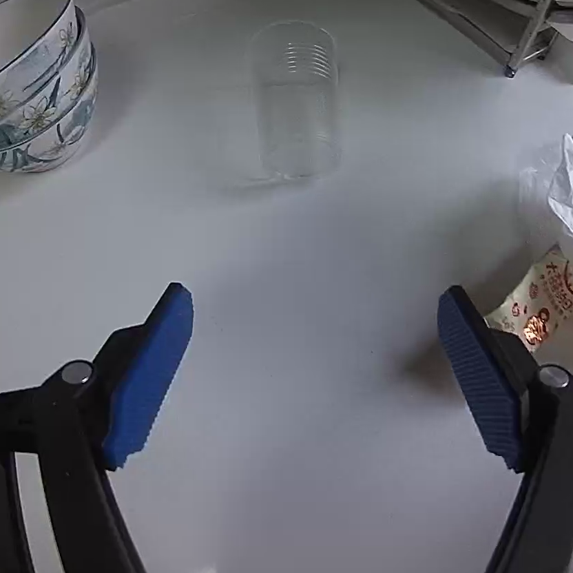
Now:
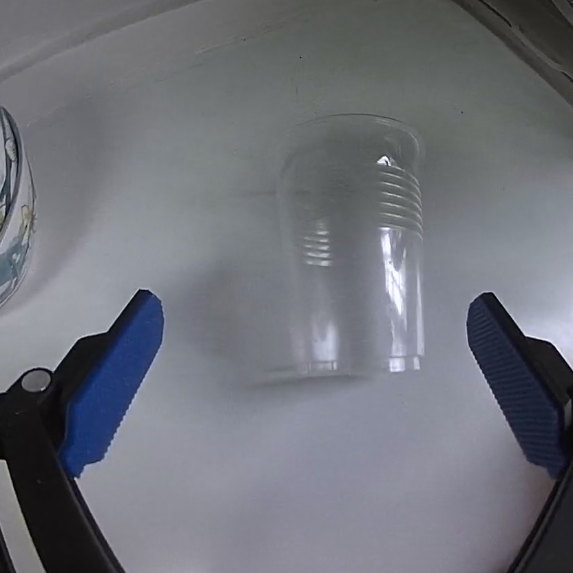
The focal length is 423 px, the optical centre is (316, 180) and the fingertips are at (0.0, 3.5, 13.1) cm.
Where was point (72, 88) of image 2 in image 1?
[110, 34]
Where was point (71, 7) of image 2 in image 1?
out of view
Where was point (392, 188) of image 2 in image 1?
[322, 62]
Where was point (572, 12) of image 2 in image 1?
out of view
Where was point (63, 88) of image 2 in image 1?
[104, 33]
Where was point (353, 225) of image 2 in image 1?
[298, 91]
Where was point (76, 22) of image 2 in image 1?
out of view
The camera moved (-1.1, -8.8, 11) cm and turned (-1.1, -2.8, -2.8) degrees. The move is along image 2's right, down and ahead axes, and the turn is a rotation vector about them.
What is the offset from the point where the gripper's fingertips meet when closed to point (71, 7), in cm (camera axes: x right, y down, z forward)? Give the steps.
In image 1: out of view, so can't triangulate
Estimated depth: about 19.6 cm
Right of the camera: about -13.8 cm
Down from the camera: about -9.8 cm
From the fingertips = (right, down, depth) - fingertips = (-13.8, -9.8, 19.6) - (0.0, 3.5, 13.1) = (-13.8, -13.3, 6.5) cm
If I closed now, would that point be between the fingertips? no
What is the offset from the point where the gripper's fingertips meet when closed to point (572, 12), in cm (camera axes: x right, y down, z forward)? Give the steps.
In image 1: out of view, so can't triangulate
Estimated depth: about 24.1 cm
Right of the camera: about 18.1 cm
Down from the camera: about -11.9 cm
From the fingertips = (right, down, depth) - fingertips = (18.1, -11.9, 24.1) - (0.0, 3.5, 13.1) = (18.1, -15.4, 11.0) cm
If I closed now, would that point be between the fingertips? no
